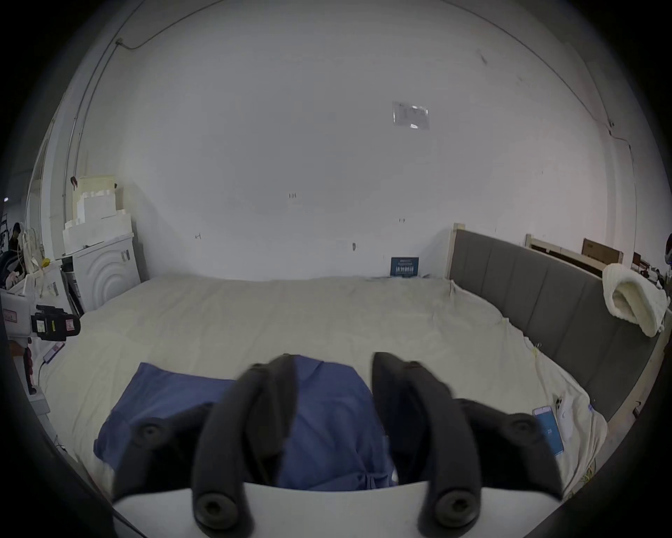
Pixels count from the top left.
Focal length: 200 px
The camera sees the spot at pixel <188, 152> at a depth of 88.6 centimeters.
In the real scene, the spot at pixel <312, 394> and the spot at pixel <296, 299> are separated by 50.8 centimeters, point to point.
The spot at pixel <296, 299> has a depth from the camera of 85.6 centimeters.
Of the spot at pixel <219, 180> and the spot at pixel <170, 267>, the one farther from the camera is the spot at pixel <170, 267>.
By my estimate, the spot at pixel <392, 309> is 75.4 centimeters from the camera.
In this photo, of the spot at pixel <210, 329> and the spot at pixel <312, 394>, the one closer to the camera is the spot at pixel <312, 394>.
